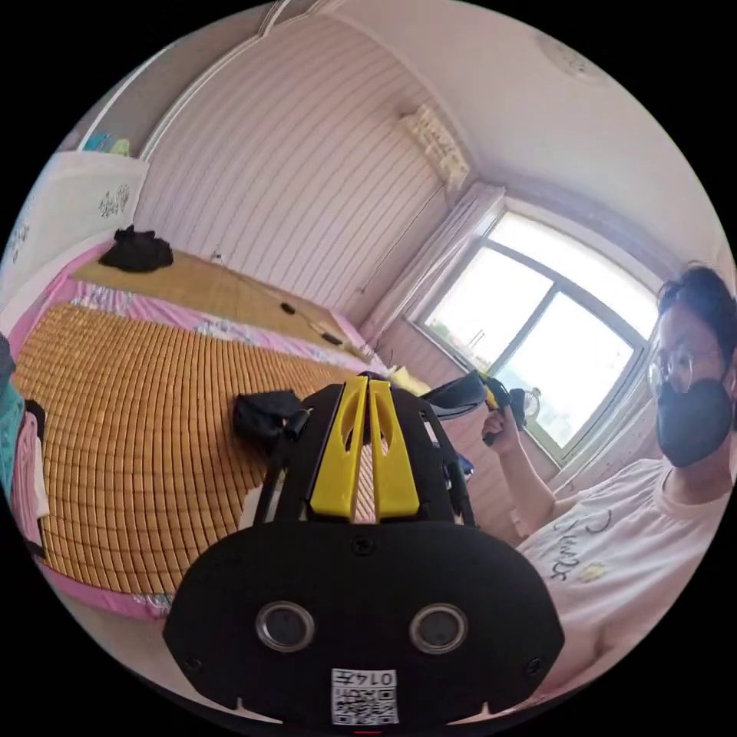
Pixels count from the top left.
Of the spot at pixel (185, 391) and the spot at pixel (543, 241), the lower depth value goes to the spot at pixel (185, 391).
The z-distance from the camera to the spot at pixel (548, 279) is 58.8 inches.
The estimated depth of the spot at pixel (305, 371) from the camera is 35.8 inches.
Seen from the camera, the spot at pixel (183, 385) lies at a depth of 17.4 inches.
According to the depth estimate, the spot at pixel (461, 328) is 77.8 inches from the camera.
